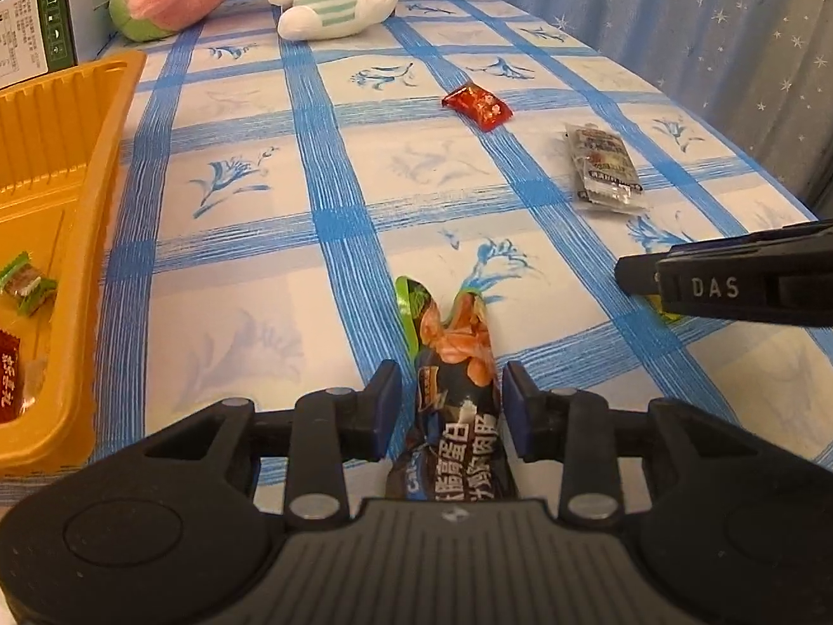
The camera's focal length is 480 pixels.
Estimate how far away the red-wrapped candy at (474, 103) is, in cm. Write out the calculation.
Real size ≈ 4.3 cm
Edge pixels: (454, 90), (503, 122)
Size in pixels = √((503 − 454)² + (122 − 90)²) = 59 px
Distance = focal length × real size ÷ size in pixels = 480 × 4.3 ÷ 59 = 35.0 cm
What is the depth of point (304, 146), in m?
0.284
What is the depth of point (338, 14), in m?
0.396
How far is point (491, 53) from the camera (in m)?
0.432
